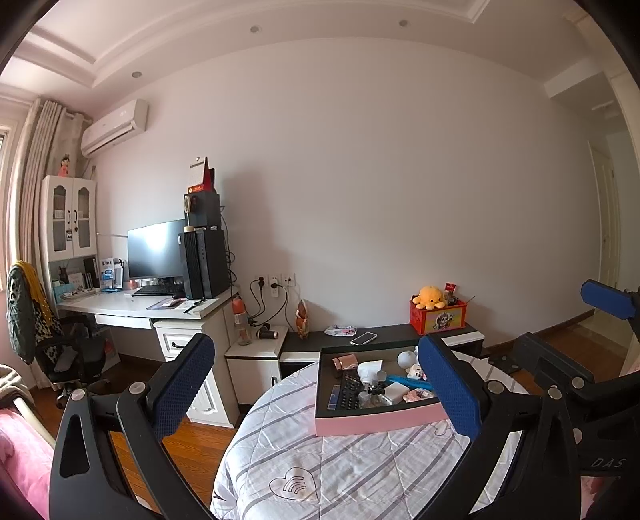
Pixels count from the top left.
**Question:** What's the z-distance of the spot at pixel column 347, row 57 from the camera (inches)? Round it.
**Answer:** 52 in.

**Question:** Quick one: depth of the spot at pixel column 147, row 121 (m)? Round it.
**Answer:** 1.45 m.

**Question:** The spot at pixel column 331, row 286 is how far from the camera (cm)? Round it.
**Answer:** 151 cm.

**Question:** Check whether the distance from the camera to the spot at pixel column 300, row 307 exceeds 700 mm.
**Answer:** Yes.

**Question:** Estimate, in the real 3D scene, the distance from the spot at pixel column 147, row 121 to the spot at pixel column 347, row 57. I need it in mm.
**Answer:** 1668 mm.

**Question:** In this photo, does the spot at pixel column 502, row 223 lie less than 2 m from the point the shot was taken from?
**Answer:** Yes.

